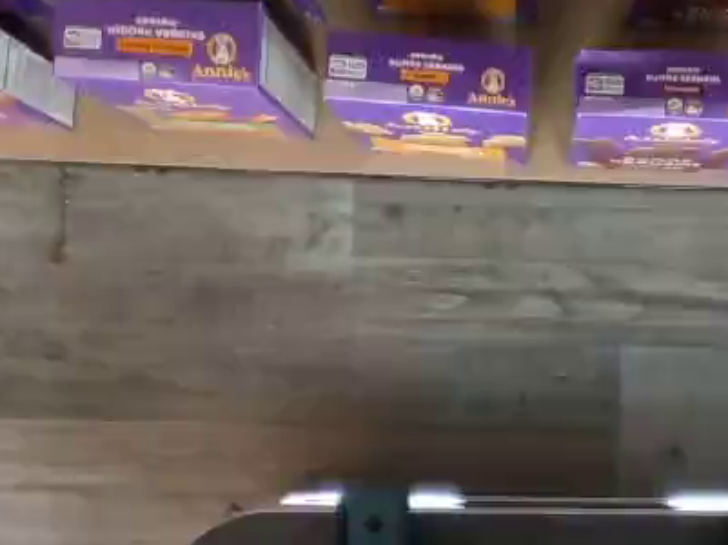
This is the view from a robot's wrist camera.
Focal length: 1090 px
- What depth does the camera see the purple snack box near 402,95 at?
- about 727 mm
